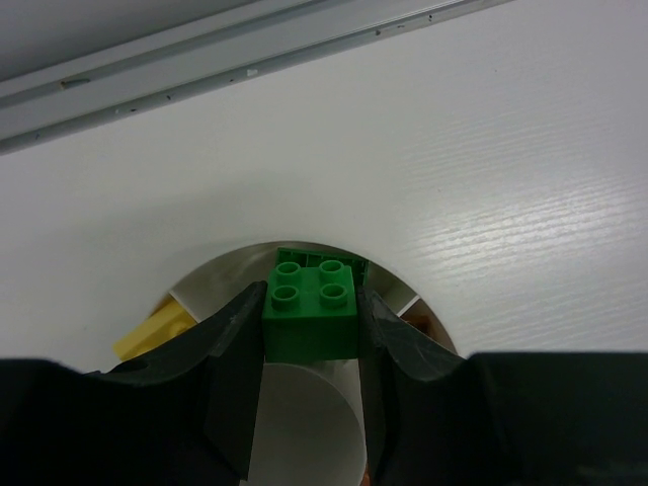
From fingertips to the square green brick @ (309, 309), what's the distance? It's 21mm.
